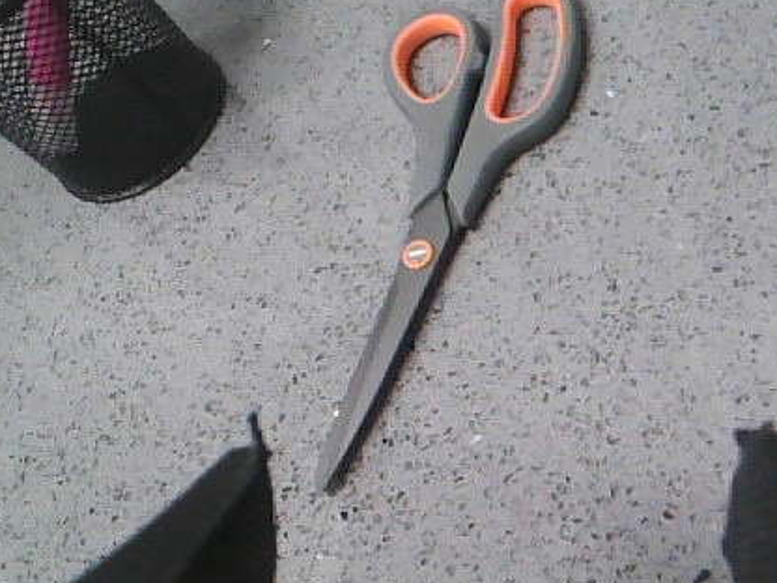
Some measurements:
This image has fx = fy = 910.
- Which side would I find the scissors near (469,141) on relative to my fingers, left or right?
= left
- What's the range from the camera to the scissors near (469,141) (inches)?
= 12.5
